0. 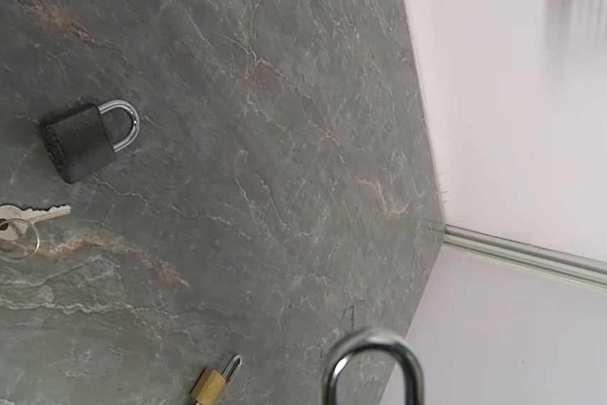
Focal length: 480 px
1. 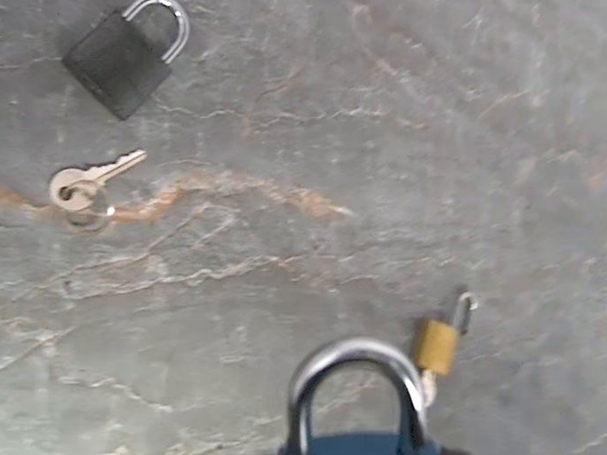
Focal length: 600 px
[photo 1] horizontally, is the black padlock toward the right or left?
Left.

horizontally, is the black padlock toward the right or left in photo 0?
Left.

